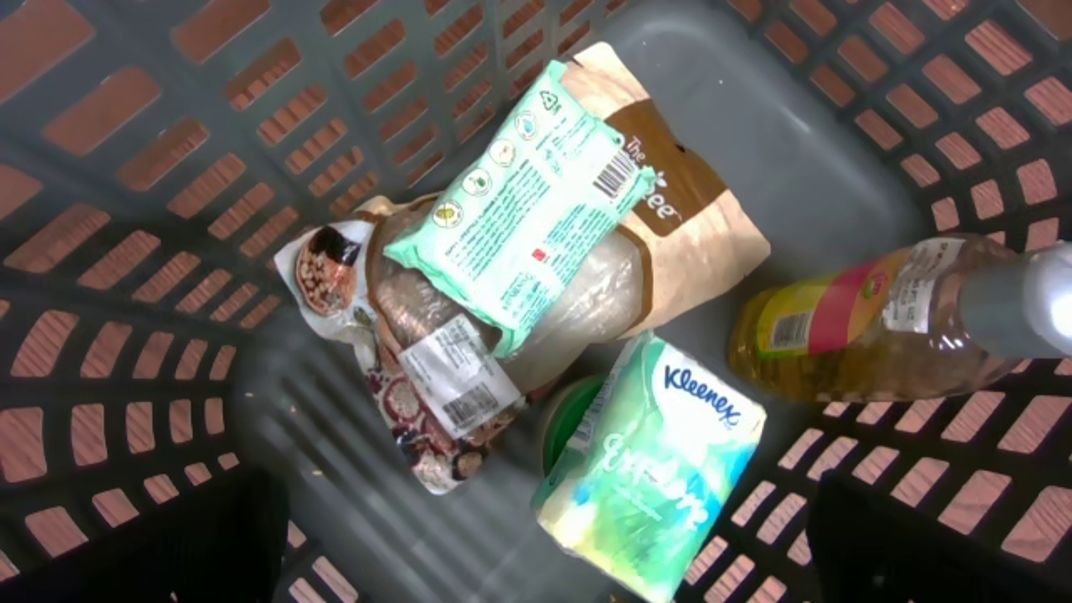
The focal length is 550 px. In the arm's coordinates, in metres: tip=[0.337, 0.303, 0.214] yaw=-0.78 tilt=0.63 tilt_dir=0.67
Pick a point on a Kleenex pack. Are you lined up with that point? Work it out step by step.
Kleenex pack: pixel (660, 461)
Spot straight below the gripper: (503, 432)
Gap right in the image: about 0.048 m
Gap up in the image: about -0.003 m
Image right, in the arm's axes = (cos(yaw), sin(yaw)) = (cos(-0.78), sin(-0.78)) = (0.711, -0.703)
Image up, in the arm's axes = (-sin(yaw), cos(yaw)) = (0.703, 0.711)
Move = gap right * image right + gap up * image up = 0.048 * (0.711, -0.703) + (-0.003) * (0.703, 0.711) = (0.032, -0.036) m
Target = tip + move = (0.337, 0.303) + (0.032, -0.036) = (0.369, 0.267) m
Distance to move = sqrt(0.032^2 + (-0.036)^2) = 0.048 m
Lined up (within 0.02 m)? 0.048 >= 0.02, so no
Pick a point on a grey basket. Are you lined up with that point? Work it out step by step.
Grey basket: pixel (151, 252)
Spot straight below the gripper: (503, 432)
Gap right in the image: about -0.120 m
Gap up in the image: about 0.063 m
Image right, in the arm's axes = (cos(yaw), sin(yaw)) = (cos(-0.78), sin(-0.78)) = (0.711, -0.703)
Image up, in the arm's axes = (-sin(yaw), cos(yaw)) = (0.703, 0.711)
Move = gap right * image right + gap up * image up = -0.120 * (0.711, -0.703) + 0.063 * (0.703, 0.711) = (-0.041, 0.129) m
Target = tip + move = (0.337, 0.303) + (-0.041, 0.129) = (0.296, 0.432) m
Distance to move = sqrt((-0.041)^2 + 0.129^2) = 0.135 m
Lined up (within 0.02 m)? 0.135 >= 0.02, so no
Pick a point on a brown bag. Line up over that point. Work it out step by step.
Brown bag: pixel (680, 226)
Spot straight below the gripper: (503, 432)
Gap right in the image: about 0.091 m
Gap up in the image: about 0.106 m
Image right, in the arm's axes = (cos(yaw), sin(yaw)) = (cos(-0.78), sin(-0.78)) = (0.711, -0.703)
Image up, in the arm's axes = (-sin(yaw), cos(yaw)) = (0.703, 0.711)
Move = gap right * image right + gap up * image up = 0.091 * (0.711, -0.703) + 0.106 * (0.703, 0.711) = (0.139, 0.011) m
Target = tip + move = (0.337, 0.303) + (0.139, 0.011) = (0.476, 0.314) m
Distance to move = sqrt(0.139^2 + 0.011^2) = 0.139 m
Lined up before the move (within 0.02 m)? 0.139 >= 0.02, so no
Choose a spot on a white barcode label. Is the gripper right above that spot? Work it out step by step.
White barcode label: pixel (453, 372)
Spot straight below the gripper: (503, 432)
Gap right in the image: about -0.024 m
Gap up in the image: about 0.028 m
Image right, in the arm's axes = (cos(yaw), sin(yaw)) = (cos(-0.78), sin(-0.78)) = (0.711, -0.703)
Image up, in the arm's axes = (-sin(yaw), cos(yaw)) = (0.703, 0.711)
Move = gap right * image right + gap up * image up = -0.024 * (0.711, -0.703) + 0.028 * (0.703, 0.711) = (0.003, 0.037) m
Target = tip + move = (0.337, 0.303) + (0.003, 0.037) = (0.340, 0.340) m
Distance to move = sqrt(0.003^2 + 0.037^2) = 0.037 m
Lined up (within 0.02 m)? 0.037 >= 0.02, so no
